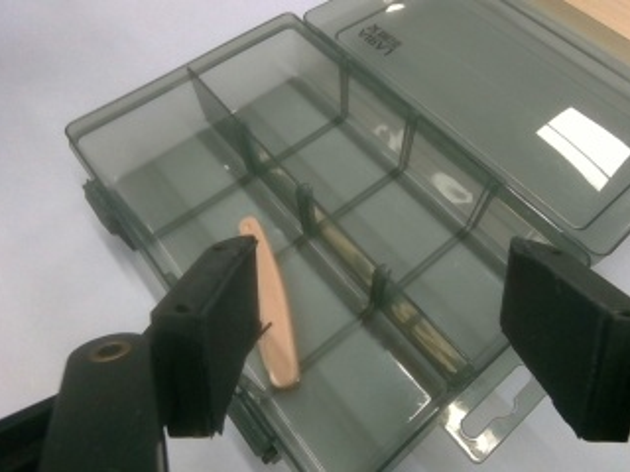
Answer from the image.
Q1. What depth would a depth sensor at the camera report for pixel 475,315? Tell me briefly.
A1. The photo places pixel 475,315 at a depth of 18.6 centimeters.

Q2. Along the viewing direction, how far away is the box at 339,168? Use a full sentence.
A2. From where the picture was taken, the box at 339,168 is about 22.9 centimeters away.

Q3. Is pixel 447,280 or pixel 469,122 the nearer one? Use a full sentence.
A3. Of pixel 469,122 and pixel 447,280, the one nearer the lens is pixel 447,280.

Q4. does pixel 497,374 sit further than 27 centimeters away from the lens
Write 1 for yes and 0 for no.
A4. 0

